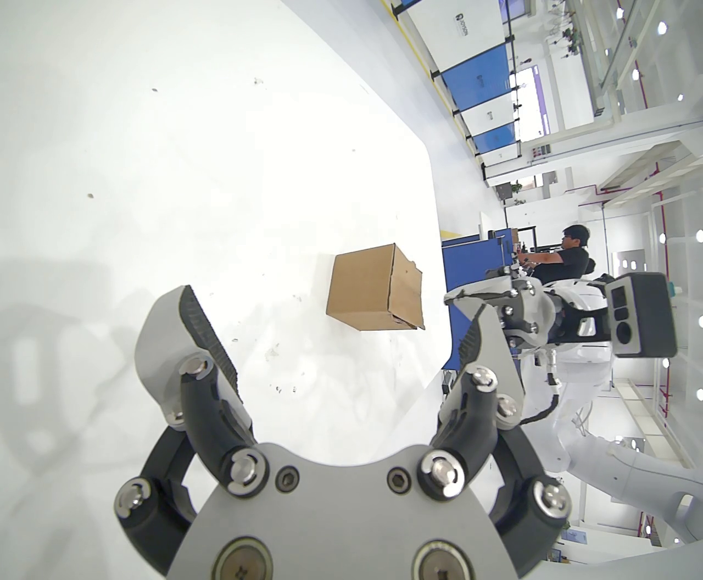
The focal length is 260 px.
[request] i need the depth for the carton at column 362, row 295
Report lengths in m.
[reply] 0.288 m or so.
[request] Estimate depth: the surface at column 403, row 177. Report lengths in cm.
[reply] 55.7 cm from the camera.
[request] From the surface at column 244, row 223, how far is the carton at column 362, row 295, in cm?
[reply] Looks like 13.8 cm.
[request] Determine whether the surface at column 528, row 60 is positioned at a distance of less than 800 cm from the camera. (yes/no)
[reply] Yes.
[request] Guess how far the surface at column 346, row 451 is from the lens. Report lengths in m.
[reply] Close to 0.321 m.
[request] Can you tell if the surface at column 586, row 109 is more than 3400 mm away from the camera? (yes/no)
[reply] Yes.
